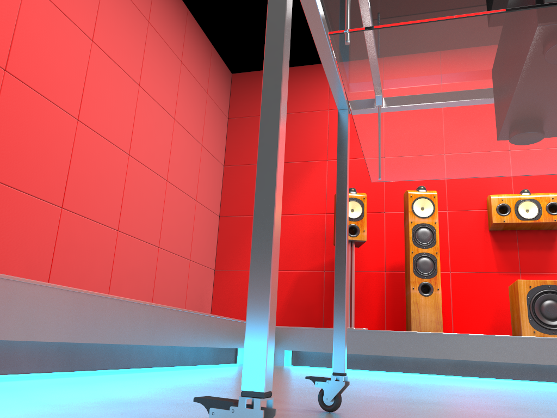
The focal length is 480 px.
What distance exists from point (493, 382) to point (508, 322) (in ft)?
4.19

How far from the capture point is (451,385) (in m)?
2.07

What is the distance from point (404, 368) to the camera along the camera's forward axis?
123 inches

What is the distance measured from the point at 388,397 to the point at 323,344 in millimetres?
1822

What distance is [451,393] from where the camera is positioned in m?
1.61

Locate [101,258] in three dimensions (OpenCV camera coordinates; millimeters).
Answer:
(-1025, 288, 2794)

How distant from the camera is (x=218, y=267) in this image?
433cm

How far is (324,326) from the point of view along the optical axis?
3930 millimetres

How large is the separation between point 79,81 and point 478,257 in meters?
3.07

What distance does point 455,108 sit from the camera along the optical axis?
72cm

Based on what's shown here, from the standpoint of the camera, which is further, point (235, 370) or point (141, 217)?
point (141, 217)

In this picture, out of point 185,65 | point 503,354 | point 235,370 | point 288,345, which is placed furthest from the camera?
point 185,65

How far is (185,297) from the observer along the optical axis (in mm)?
3786

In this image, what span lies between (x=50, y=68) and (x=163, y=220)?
1.35m

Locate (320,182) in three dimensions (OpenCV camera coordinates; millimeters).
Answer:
(370, -240, 4293)

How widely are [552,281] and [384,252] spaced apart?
50.1 inches

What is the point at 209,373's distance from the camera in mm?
1964

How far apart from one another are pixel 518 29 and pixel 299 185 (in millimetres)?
3797

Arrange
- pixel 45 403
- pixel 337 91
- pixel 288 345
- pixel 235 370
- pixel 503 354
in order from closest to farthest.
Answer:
pixel 45 403, pixel 337 91, pixel 235 370, pixel 503 354, pixel 288 345

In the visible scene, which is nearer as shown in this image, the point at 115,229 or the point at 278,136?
the point at 278,136

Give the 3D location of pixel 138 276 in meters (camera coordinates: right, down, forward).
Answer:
(-0.92, 0.44, 3.16)

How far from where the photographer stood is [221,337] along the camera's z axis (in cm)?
243

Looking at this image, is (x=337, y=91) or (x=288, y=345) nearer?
(x=337, y=91)
